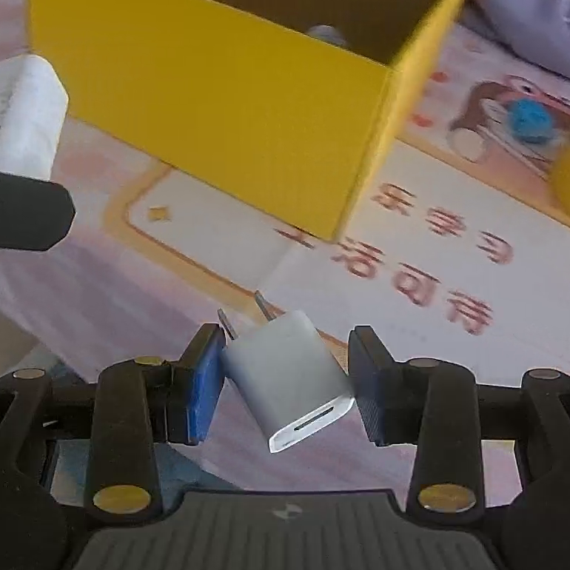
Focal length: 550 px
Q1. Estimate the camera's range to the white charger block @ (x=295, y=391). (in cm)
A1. 12.3 cm

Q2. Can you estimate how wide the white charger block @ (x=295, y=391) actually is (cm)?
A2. 2.3 cm

